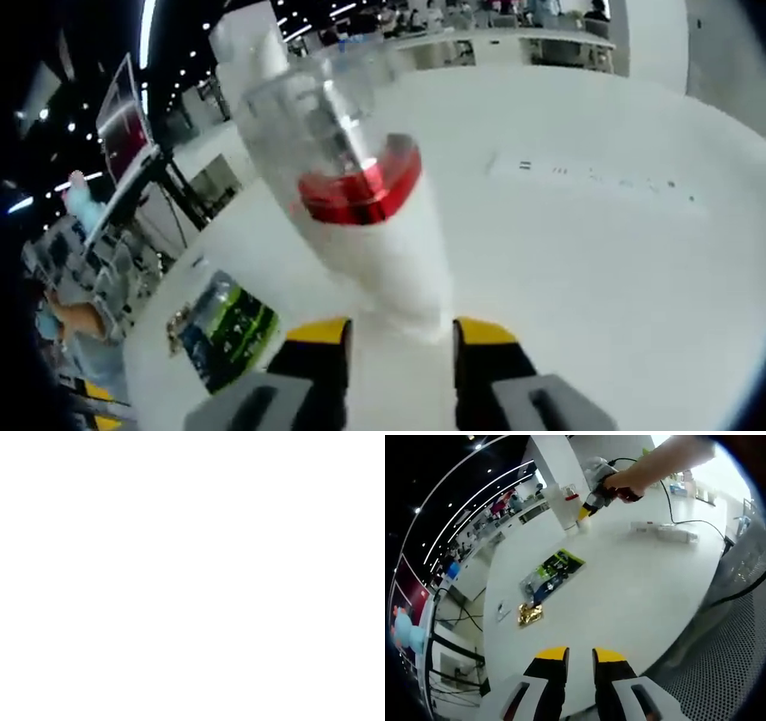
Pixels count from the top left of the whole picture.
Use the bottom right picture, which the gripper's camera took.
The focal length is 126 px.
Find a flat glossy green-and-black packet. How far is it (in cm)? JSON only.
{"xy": [550, 573], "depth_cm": 29.5}
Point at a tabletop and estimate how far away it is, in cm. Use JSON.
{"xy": [635, 590], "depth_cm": 19.7}
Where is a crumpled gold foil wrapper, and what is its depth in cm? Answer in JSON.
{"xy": [528, 613], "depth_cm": 24.4}
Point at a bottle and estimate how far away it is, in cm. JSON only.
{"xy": [573, 505], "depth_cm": 30.9}
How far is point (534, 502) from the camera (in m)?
2.792
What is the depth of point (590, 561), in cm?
27.8
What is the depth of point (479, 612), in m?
1.769
